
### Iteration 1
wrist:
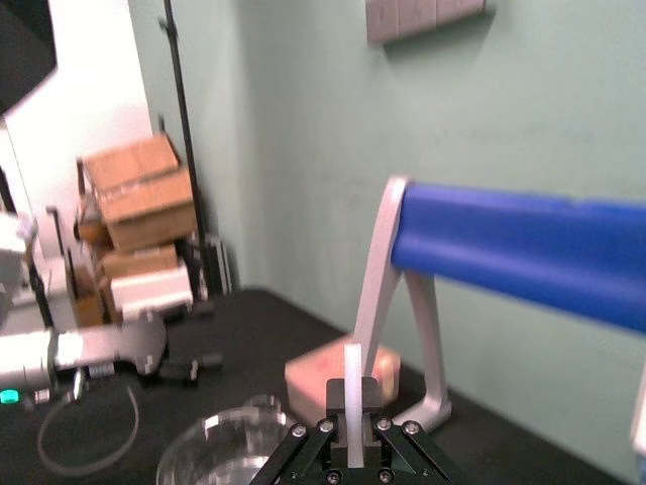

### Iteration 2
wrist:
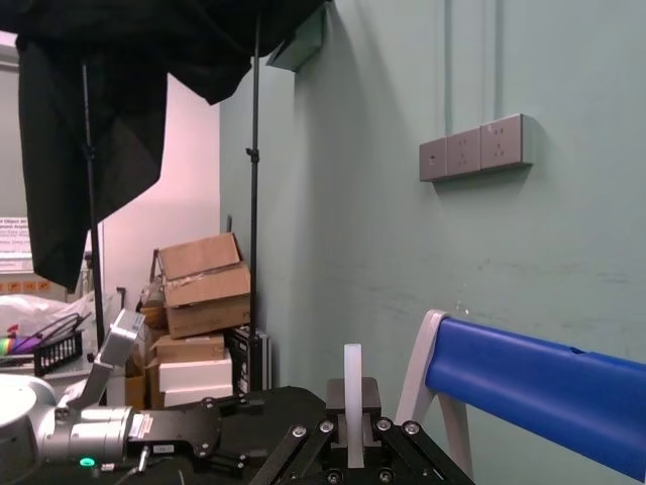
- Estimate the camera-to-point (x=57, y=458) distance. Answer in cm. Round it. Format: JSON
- {"value_cm": 40}
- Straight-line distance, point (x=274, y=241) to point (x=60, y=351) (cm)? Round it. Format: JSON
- {"value_cm": 91}
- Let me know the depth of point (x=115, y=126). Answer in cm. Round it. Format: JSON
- {"value_cm": 122}
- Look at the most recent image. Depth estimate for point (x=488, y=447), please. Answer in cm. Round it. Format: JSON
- {"value_cm": 80}
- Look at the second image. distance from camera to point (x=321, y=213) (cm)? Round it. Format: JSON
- {"value_cm": 141}
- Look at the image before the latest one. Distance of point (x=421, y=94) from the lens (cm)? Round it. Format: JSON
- {"value_cm": 76}
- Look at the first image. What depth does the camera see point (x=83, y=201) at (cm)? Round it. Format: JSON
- {"value_cm": 171}
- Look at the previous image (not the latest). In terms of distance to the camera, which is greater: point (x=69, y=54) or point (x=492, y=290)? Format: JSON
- {"value": "point (x=69, y=54)"}
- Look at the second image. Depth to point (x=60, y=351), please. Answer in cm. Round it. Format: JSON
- {"value_cm": 116}
